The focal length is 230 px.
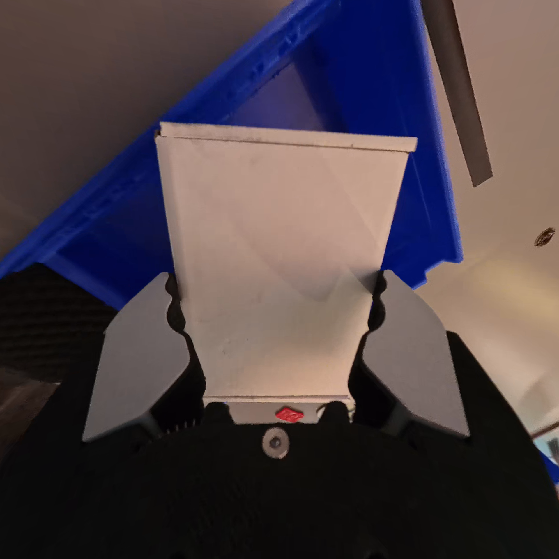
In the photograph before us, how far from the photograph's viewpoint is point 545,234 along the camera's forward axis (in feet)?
1.207

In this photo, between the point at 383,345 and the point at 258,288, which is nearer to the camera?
the point at 383,345

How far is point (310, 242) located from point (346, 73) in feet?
0.520

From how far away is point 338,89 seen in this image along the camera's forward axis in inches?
7.90

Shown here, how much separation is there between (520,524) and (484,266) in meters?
0.441

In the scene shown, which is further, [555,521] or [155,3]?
[155,3]

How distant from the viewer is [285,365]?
0.144 metres

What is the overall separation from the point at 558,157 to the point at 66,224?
0.517m

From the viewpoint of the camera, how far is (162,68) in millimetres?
182

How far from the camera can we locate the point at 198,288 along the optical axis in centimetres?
11.9

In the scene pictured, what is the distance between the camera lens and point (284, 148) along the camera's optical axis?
3.72 inches

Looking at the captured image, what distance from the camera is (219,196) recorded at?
0.101 meters

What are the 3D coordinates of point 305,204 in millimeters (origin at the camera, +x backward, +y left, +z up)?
(-104, -12, 33)

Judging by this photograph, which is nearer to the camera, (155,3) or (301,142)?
(301,142)

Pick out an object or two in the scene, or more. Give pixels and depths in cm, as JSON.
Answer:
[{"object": "box", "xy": [284, 242], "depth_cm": 11.1}, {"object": "blue bin", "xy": [378, 90], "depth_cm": 16.3}]

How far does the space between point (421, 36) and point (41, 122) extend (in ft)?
0.879

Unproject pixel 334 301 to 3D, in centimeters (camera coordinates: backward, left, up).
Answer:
(-12.7, -3.0, -1.2)

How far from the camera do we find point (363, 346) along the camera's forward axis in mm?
78
